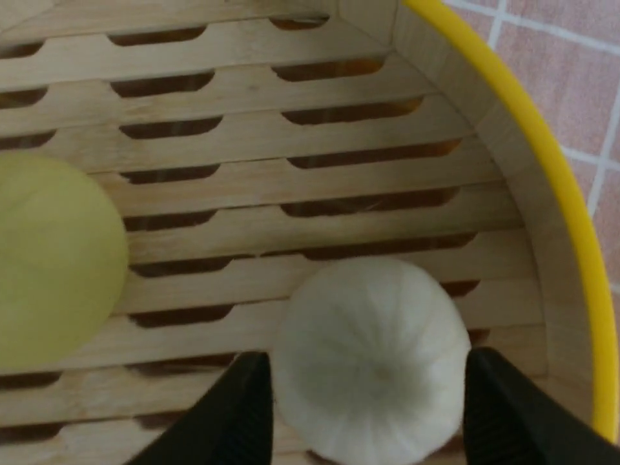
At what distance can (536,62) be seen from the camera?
8.17 inches

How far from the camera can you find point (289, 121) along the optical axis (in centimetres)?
18.4

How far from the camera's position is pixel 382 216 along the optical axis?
0.578 feet

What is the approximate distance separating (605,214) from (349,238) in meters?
0.092

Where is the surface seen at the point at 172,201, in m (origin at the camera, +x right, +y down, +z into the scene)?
(-0.043, -0.010, 0.185)

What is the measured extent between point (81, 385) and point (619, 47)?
20.9cm

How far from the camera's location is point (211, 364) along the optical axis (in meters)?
0.177

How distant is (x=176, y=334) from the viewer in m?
0.180

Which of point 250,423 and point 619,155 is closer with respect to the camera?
point 250,423

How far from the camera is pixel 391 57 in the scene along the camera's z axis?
183mm

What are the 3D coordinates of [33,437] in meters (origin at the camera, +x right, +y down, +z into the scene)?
(-0.083, 0.061, 0.179)

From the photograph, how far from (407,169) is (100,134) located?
0.316ft

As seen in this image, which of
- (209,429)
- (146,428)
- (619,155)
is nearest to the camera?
(209,429)

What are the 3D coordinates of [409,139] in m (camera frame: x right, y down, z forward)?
(0.031, -0.029, 0.179)

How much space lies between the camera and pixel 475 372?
104mm

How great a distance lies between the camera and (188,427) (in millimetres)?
86

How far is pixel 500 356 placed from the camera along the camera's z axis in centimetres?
10.8

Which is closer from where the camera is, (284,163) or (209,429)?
(209,429)

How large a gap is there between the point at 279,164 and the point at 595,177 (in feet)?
0.358

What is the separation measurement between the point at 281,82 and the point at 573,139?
103mm

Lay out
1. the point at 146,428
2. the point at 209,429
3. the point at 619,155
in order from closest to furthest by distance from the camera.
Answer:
the point at 209,429 < the point at 146,428 < the point at 619,155

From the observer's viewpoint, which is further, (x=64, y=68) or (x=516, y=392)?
(x=64, y=68)

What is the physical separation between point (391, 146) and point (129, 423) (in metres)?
0.115
